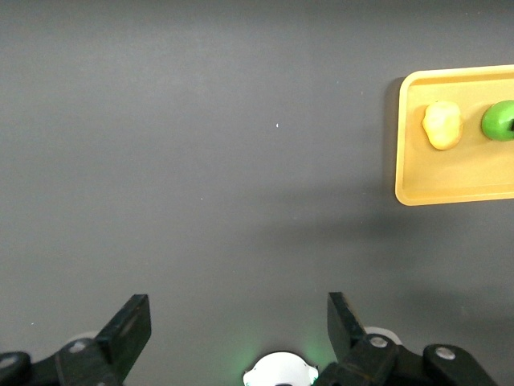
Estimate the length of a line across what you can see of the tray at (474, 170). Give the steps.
True size: about 26.4 cm
Opposite edges: (454, 69), (454, 202)
Apparent size = 202 - 69 = 133 px
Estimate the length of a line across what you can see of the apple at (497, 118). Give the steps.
True size: about 7.2 cm
Opposite edges: (497, 102), (497, 140)
Apparent size = 140 - 102 = 38 px
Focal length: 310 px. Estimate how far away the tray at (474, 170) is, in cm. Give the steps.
Distance from the camera = focal length * true size / apparent size = 310 * 26.4 / 133 = 61.5 cm
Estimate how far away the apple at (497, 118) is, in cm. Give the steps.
Distance from the camera = focal length * true size / apparent size = 310 * 7.2 / 38 = 58.7 cm
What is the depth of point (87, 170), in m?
0.64
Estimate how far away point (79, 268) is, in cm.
70.0
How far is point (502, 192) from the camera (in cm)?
65.6
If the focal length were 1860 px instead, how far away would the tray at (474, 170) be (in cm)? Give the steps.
Distance from the camera = focal length * true size / apparent size = 1860 * 26.4 / 133 = 369.2 cm
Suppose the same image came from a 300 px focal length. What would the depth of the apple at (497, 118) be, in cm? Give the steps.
Distance from the camera = focal length * true size / apparent size = 300 * 7.2 / 38 = 56.8 cm
